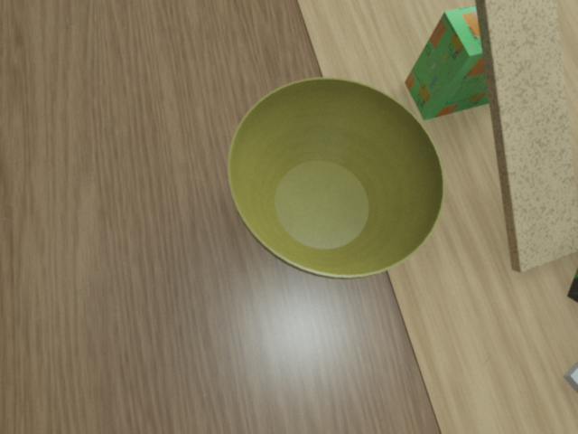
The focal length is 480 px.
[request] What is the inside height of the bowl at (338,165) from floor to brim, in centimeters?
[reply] 5 centimeters
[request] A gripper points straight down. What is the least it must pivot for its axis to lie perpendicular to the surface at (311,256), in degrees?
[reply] 47 deg
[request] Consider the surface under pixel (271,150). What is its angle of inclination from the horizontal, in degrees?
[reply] 51 deg
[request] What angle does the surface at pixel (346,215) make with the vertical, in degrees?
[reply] 90 deg
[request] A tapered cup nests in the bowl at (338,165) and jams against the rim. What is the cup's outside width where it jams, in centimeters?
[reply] 12 centimeters
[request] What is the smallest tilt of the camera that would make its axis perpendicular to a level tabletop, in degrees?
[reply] 22 deg
